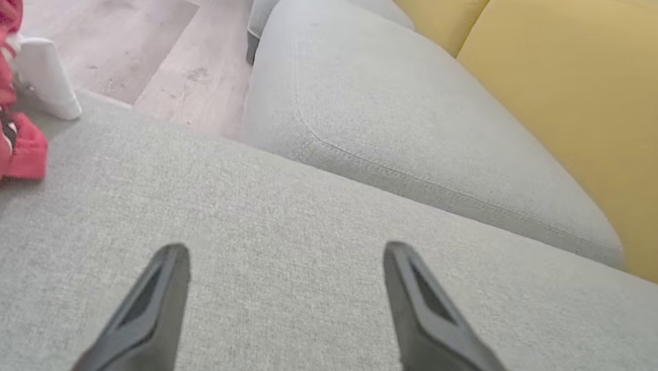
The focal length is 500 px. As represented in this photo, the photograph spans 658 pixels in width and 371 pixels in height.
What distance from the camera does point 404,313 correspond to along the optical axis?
0.303 ft

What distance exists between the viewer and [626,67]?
978 millimetres

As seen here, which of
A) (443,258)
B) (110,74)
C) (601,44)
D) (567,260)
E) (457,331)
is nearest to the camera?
(457,331)

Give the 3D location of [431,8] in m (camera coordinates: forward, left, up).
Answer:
(1.956, -0.385, 0.666)

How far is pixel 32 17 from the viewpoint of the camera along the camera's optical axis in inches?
54.75

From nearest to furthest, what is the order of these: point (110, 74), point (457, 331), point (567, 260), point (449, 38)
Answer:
point (457, 331), point (567, 260), point (110, 74), point (449, 38)

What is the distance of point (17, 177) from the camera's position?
10.28 inches

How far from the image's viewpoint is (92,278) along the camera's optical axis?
223mm

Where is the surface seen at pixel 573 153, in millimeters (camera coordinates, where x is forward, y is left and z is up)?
(1004, -471, 60)

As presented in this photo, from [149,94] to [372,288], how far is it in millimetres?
1137

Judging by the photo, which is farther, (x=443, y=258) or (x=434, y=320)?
(x=443, y=258)

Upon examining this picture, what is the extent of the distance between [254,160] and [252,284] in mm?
167

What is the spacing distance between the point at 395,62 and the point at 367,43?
3.67 inches

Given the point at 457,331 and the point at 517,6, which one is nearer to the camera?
the point at 457,331

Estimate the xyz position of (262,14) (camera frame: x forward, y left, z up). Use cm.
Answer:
(176.6, 23.5, 59.9)

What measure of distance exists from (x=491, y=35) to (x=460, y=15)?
247 mm

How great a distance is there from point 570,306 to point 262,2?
63.30 inches

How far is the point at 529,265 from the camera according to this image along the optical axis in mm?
447

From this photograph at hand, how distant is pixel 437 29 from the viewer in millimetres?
1826

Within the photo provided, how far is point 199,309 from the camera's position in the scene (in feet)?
0.772

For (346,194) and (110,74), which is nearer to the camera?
(346,194)

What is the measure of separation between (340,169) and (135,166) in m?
0.335

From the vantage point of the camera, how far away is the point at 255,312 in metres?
0.248
